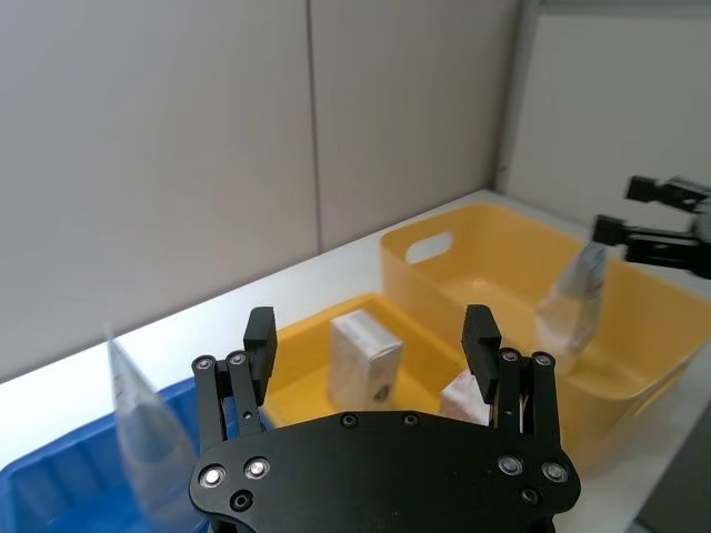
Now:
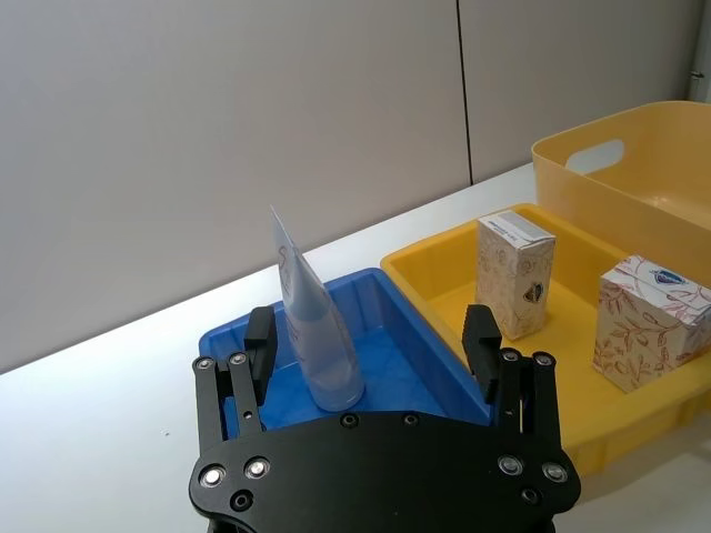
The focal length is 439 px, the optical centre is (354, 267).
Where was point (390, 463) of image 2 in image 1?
on the gripper
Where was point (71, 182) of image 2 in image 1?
out of view
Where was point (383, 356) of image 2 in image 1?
hidden
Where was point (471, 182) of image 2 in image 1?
[319, 251]
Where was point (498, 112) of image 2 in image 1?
[346, 189]
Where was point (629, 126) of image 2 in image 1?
[456, 221]
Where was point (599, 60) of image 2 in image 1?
[431, 149]
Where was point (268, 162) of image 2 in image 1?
[98, 235]
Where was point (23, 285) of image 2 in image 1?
out of view
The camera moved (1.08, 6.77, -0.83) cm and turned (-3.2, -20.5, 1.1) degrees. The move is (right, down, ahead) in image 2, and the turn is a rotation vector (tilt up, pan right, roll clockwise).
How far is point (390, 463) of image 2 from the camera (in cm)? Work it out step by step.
Match in image 1: it moves with the camera, so can't triangulate
Depth by eye ≈ 11.1 cm
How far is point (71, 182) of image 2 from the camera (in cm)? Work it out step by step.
Match in image 1: out of view, so can't triangulate
Depth by eye ≈ 43.1 cm
